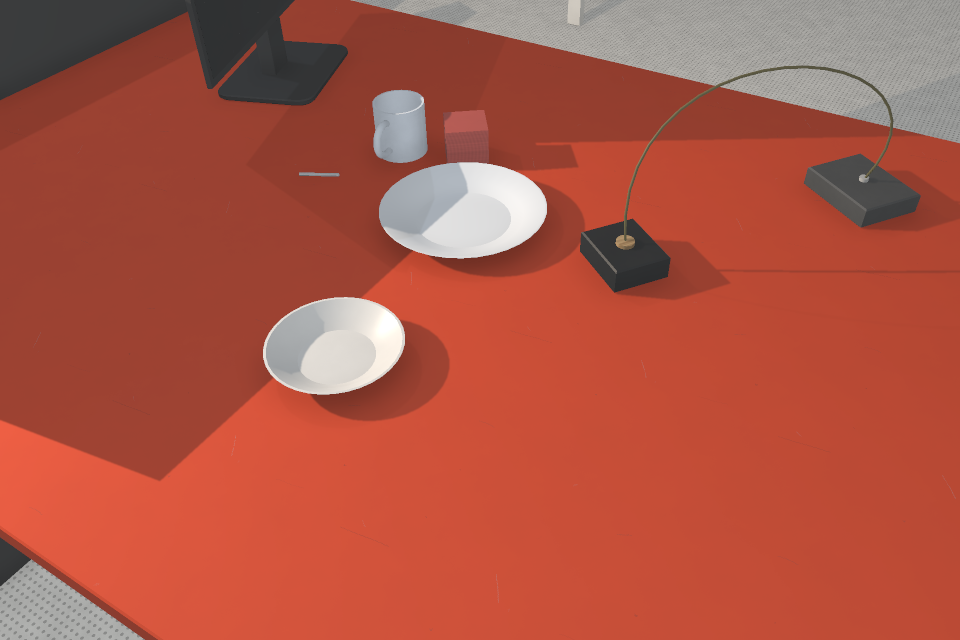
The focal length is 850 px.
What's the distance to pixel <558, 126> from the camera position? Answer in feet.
Approx. 4.4 feet.
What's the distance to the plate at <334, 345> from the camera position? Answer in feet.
Approx. 3.2 feet.
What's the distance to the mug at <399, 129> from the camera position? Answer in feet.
Approx. 4.0 feet.
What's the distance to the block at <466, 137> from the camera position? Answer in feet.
Approx. 4.0 feet.
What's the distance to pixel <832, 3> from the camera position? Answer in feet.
Approx. 13.1 feet.
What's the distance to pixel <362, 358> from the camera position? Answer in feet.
Approx. 3.1 feet.
